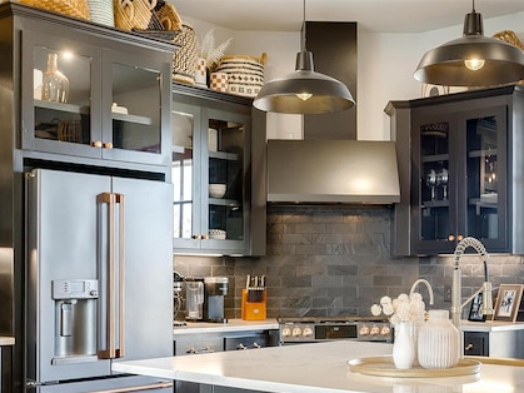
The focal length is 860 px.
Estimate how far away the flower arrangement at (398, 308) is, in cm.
304.3
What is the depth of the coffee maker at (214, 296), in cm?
575.0
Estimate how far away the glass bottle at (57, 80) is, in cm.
453.9
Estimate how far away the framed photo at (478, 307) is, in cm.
582.4
